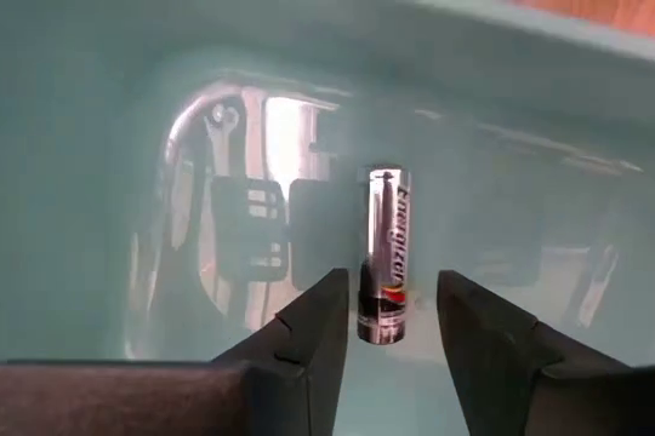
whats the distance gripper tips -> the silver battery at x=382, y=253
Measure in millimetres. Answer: 11
